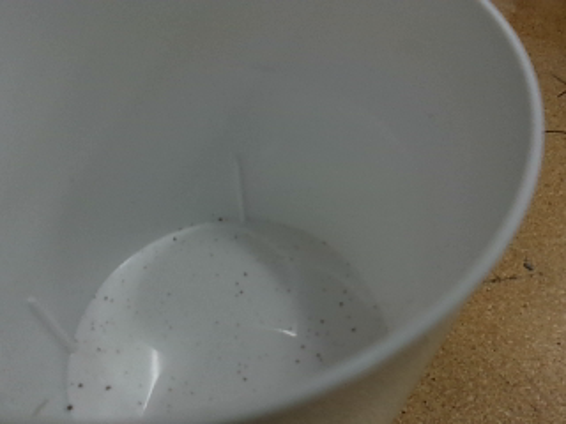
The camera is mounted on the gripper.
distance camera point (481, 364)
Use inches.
about 10.4 in
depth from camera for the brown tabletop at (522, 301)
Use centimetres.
about 28.8 cm
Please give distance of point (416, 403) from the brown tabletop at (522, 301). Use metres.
about 0.085 m
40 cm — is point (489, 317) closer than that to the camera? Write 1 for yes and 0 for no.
1
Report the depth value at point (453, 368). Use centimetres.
about 26.2 cm
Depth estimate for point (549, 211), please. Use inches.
about 12.8 in
